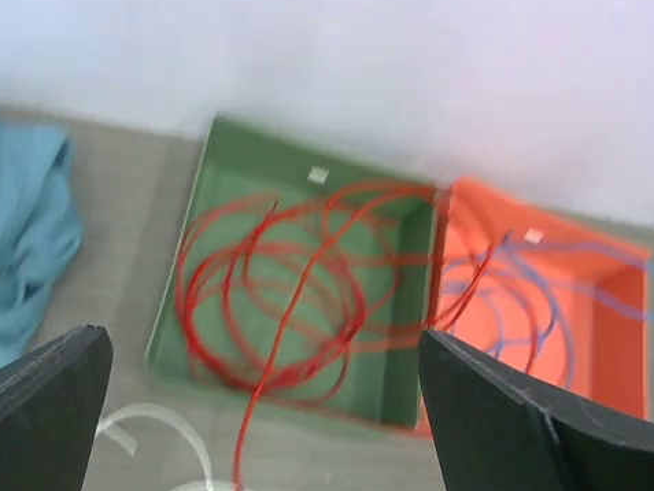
1. What is the separation between the fingertips and the green tray @ (244,159)?
A: 0.31 meters
B: 0.18 meters
A
2. How much farther forward along the gripper's pointing direction is the orange tray @ (608,338) than the fingertips?
A: 0.17 meters
B: 0.09 meters
C: 0.05 meters
A
3. Tell me the sideways offset of the orange tray @ (608,338) relative to the end effector.
A: left 0.29 meters
B: right 0.29 meters
B
